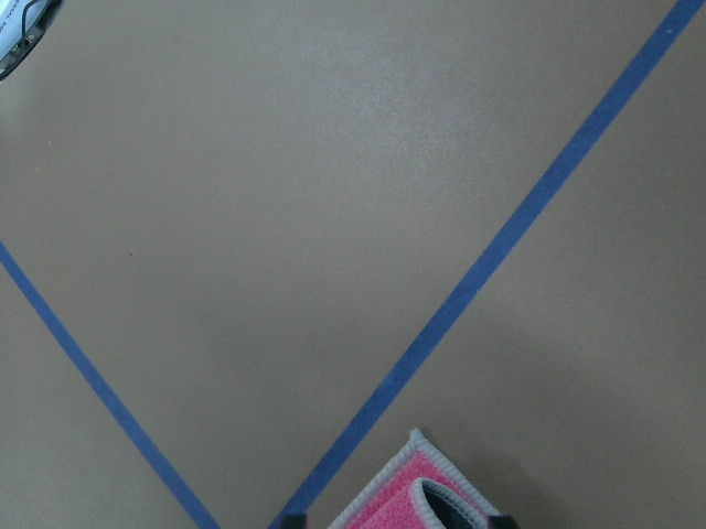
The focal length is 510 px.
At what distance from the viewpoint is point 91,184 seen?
1.178 feet

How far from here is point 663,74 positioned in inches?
9.15

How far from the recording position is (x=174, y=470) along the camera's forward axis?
0.288 metres

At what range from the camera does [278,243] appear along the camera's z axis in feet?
0.959

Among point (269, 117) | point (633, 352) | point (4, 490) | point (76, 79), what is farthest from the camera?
point (76, 79)

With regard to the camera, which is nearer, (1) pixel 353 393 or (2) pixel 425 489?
(2) pixel 425 489

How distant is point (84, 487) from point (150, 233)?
0.530 ft

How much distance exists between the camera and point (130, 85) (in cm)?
36.4

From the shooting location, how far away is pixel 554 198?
24.0cm

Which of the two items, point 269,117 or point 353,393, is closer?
point 353,393

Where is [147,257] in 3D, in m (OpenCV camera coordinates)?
(-0.132, -0.003, 0.327)

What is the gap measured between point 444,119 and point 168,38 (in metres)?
0.217

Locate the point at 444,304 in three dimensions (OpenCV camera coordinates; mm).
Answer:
(44, 21, 249)

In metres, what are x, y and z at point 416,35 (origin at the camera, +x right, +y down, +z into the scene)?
(0.035, -0.127, 0.285)

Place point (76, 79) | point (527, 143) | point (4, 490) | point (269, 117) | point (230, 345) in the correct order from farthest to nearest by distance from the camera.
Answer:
point (76, 79), point (4, 490), point (269, 117), point (230, 345), point (527, 143)

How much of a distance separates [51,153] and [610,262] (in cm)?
38.4

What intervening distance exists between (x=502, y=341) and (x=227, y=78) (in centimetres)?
23.7

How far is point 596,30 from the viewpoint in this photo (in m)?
0.248

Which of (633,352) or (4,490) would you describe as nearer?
(633,352)

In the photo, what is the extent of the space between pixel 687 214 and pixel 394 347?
0.143 m

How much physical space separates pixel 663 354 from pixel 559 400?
0.046 metres

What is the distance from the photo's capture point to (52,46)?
0.406 metres

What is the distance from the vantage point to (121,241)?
0.338 m
